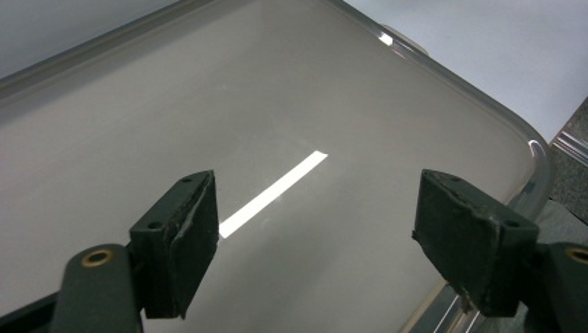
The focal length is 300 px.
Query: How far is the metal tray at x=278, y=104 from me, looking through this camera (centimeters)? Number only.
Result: 17.1
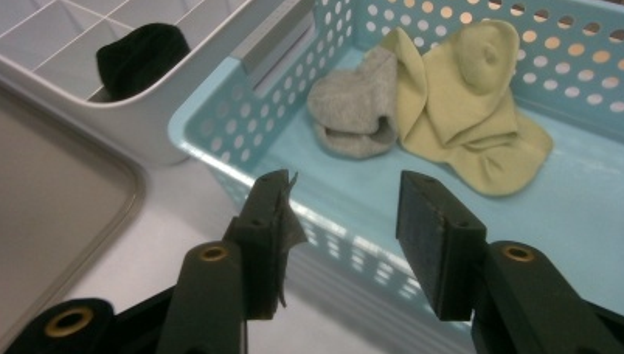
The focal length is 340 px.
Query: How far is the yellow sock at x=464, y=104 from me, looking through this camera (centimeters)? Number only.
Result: 24.8
